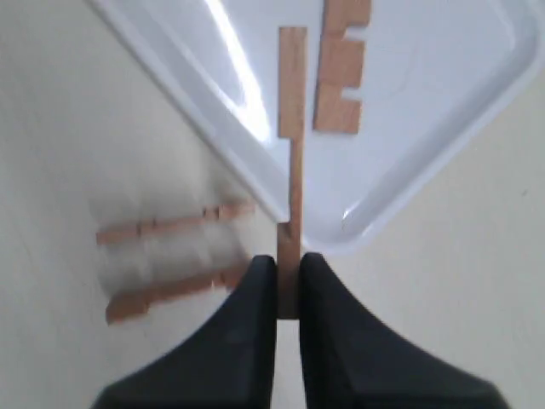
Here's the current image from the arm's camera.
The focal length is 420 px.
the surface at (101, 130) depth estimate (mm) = 218
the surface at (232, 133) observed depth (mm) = 229
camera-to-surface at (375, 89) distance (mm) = 246
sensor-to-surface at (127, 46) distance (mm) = 214
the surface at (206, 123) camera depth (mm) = 225
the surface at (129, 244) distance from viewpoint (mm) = 223
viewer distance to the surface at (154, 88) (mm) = 221
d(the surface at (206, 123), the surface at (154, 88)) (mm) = 32
